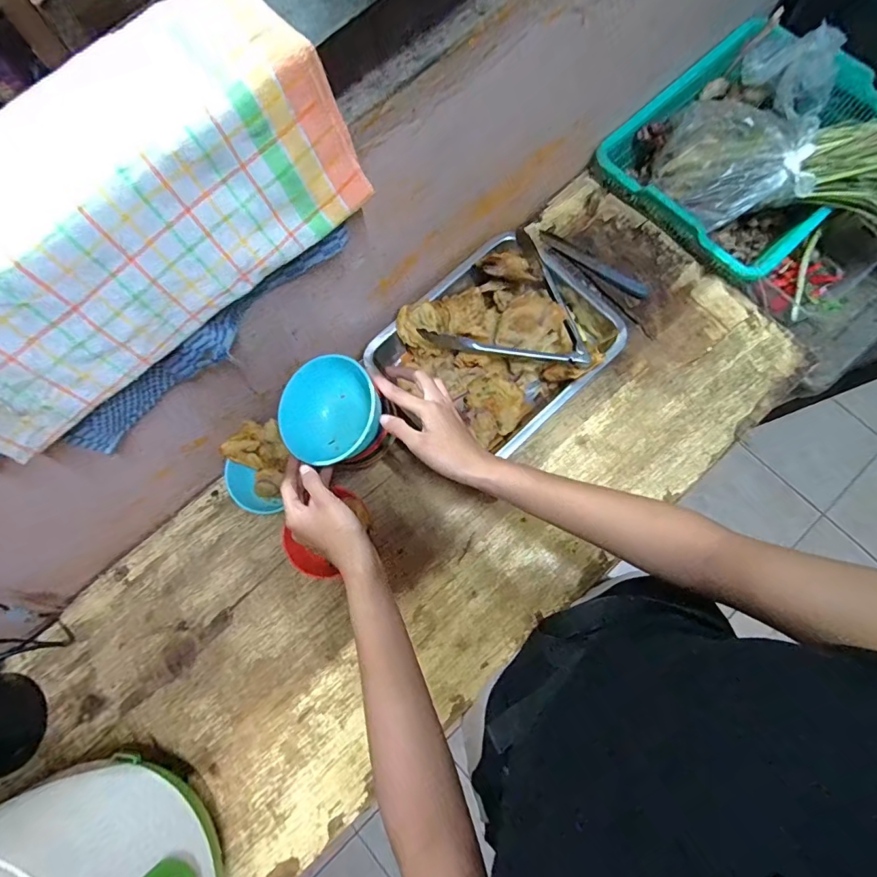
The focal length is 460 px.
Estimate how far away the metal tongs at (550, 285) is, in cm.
60.7
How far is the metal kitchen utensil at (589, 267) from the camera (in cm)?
68.3
